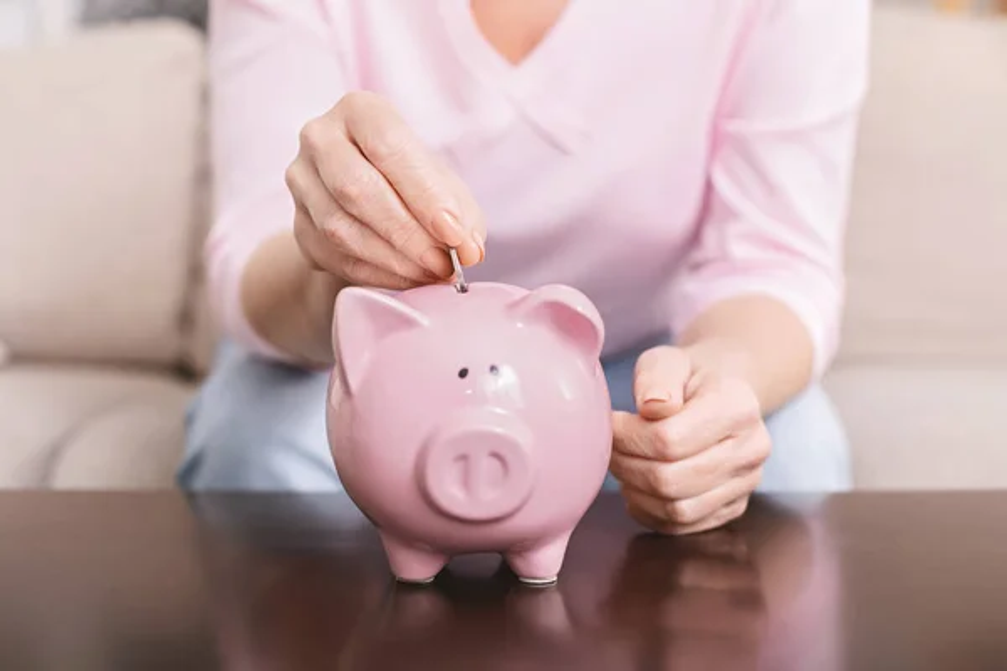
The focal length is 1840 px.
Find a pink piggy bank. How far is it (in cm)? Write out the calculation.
Position in the image: (469, 421)
Opposite edges: (418, 291), (536, 582)
Size in the image = √((536 − 418)² + (582 − 291)²) = 314 px
True size ≈ 15.5 cm
Distance from the camera = focal length × true size ÷ size in the image = 1840 × 15.5 ÷ 314 = 90.8 cm
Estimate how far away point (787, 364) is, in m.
1.204
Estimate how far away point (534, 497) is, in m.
0.907
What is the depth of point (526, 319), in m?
0.915
